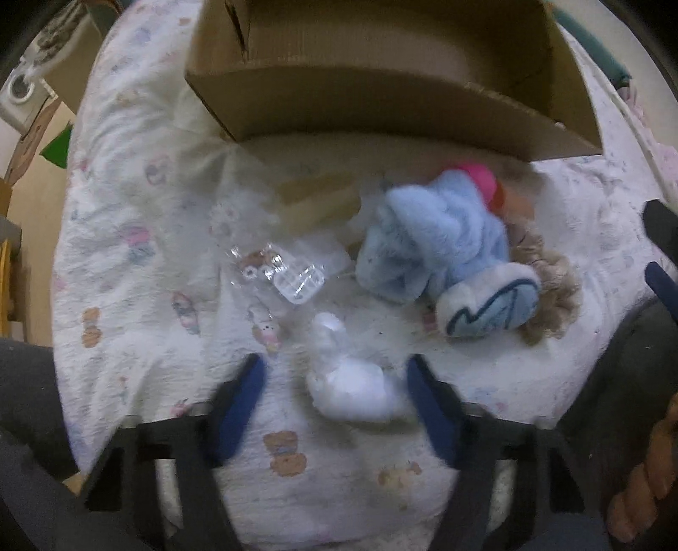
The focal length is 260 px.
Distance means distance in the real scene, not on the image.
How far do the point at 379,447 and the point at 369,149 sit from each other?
0.181 meters

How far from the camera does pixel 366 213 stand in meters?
0.154

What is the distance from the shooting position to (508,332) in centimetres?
14.0

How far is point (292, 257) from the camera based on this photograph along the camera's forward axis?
0.458ft

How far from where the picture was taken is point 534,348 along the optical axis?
0.133m

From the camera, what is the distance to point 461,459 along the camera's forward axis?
0.189 ft

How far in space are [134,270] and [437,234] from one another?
0.175 metres

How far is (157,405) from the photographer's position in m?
0.113

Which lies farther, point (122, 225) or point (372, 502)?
point (122, 225)

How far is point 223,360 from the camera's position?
12.3cm

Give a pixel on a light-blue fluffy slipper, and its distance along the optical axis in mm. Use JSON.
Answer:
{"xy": [440, 250], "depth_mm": 98}

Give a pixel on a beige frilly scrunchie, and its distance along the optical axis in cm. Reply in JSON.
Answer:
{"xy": [546, 293], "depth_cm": 11.7}

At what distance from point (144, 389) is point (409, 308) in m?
0.164

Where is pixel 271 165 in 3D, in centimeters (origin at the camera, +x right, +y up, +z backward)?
(-3.9, 7.5, -14.4)

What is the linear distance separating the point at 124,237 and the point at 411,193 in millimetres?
178

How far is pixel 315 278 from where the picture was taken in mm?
136

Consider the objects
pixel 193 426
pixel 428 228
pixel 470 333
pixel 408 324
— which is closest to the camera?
pixel 193 426

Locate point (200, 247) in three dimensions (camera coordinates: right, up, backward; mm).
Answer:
(-77, 23, -134)

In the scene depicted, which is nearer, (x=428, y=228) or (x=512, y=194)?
(x=428, y=228)

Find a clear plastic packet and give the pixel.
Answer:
(287, 276)
